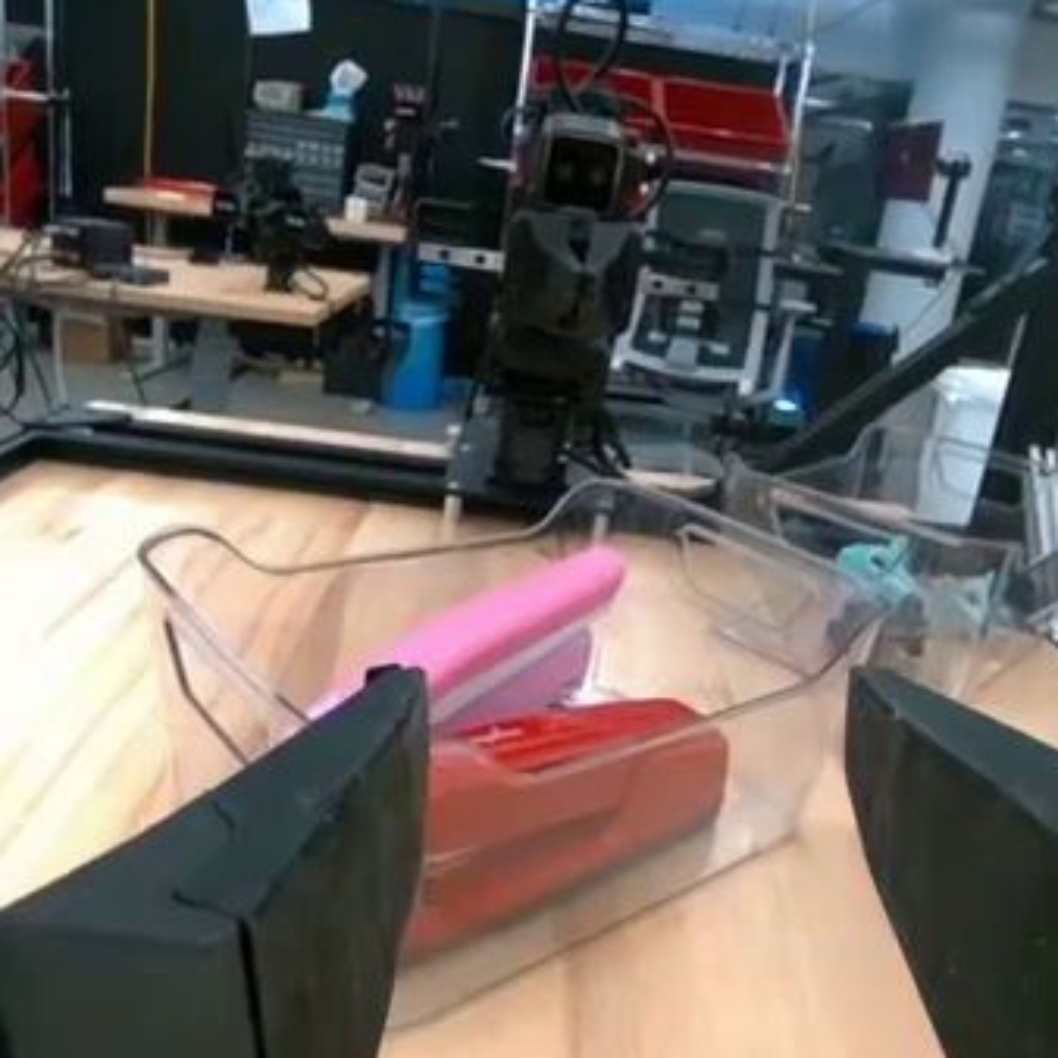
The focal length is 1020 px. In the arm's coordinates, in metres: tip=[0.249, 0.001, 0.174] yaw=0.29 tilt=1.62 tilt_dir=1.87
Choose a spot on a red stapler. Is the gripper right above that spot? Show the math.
Red stapler: pixel (539, 821)
Going straight down, the gripper lands: below the picture
Gap right in the picture ≈ 0.004 m
Gap up in the picture ≈ 0.195 m
Picture right, in the arm's axes = (cos(yaw), sin(yaw)) = (cos(0.29), sin(0.29)) = (0.958, 0.286)
Picture up, in the arm's axes = (-sin(yaw), cos(yaw)) = (-0.286, 0.958)
Move = gap right × picture right + gap up × picture up = 0.004 × (0.958, 0.286) + 0.195 × (-0.286, 0.958) = (-0.052, 0.188) m
Target = tip + move = (0.249, 0.001) + (-0.052, 0.188) = (0.197, 0.189) m
Distance to move = √((-0.052)² + 0.188²) = 0.195 m
Lined up (within 0.02 m)? 0.195 ≥ 0.02, so no
